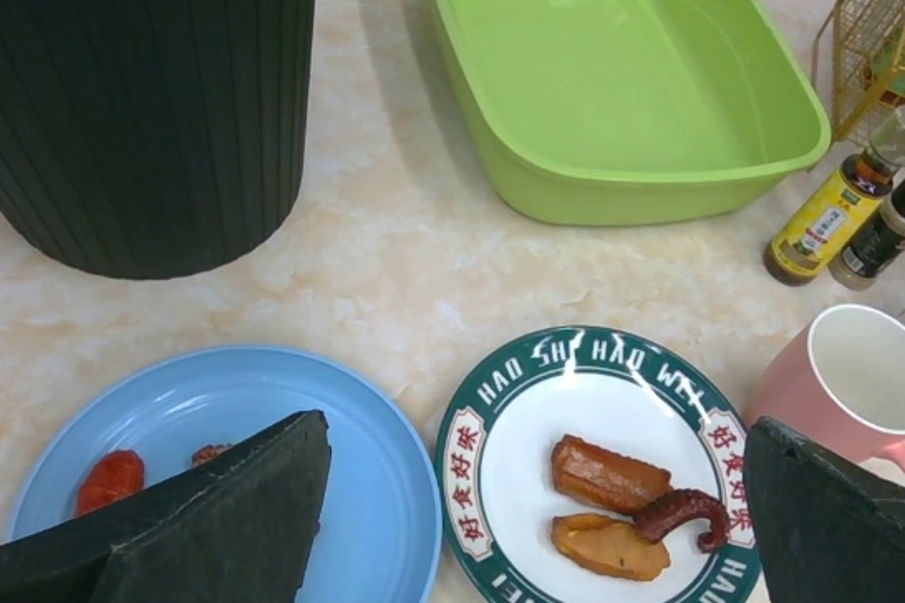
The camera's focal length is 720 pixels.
Input: Would a gripper starting at the left edge of the image have less or more risk of hitting the pink mug than one at the right edge?
Output: less
Input: From the wrist camera's view, if the gripper slides left, is it moving away from or toward the pink mug?
Output: away from
